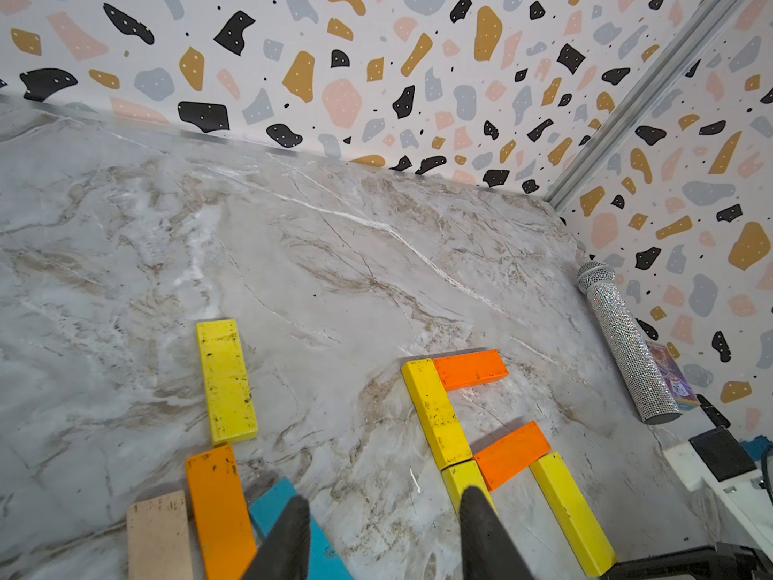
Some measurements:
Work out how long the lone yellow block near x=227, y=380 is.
9.0cm
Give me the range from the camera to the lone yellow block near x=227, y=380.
26.2cm
